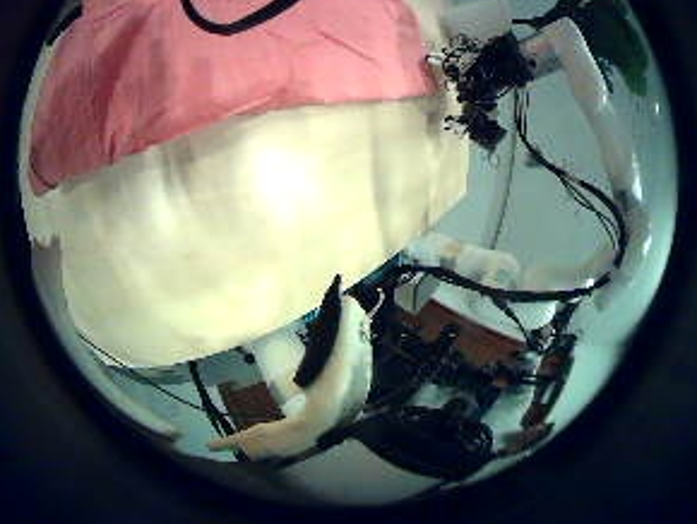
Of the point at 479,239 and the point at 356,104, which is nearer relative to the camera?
the point at 356,104

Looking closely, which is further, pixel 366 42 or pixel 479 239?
pixel 479 239

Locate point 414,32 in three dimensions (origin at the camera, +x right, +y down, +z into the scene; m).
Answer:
(0.148, -0.427, 0.145)

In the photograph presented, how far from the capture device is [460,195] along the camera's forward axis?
2.021 ft

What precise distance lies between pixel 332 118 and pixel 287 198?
12.1 centimetres

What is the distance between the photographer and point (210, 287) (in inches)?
8.23

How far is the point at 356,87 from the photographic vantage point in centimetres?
16.0

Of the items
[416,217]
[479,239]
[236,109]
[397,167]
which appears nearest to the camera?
[236,109]

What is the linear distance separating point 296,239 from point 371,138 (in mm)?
191

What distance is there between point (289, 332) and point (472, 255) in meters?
0.441

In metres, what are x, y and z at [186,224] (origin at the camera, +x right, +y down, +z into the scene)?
(-0.170, -0.019, 0.153)

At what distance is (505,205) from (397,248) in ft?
3.234

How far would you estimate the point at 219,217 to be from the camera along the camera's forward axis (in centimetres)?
17.1

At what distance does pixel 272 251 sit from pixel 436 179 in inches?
17.14

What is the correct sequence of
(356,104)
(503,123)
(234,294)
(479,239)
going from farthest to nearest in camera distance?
(479,239), (503,123), (234,294), (356,104)

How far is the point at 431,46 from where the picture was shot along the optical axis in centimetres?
18.7

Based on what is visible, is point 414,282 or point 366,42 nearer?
point 366,42

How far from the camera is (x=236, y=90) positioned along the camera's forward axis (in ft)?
0.289

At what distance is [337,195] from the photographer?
253 mm

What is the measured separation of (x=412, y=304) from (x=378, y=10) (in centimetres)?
155.4

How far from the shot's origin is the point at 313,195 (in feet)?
0.751

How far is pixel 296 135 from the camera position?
0.168m

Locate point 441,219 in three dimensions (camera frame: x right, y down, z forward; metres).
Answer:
(0.705, -0.270, 1.292)
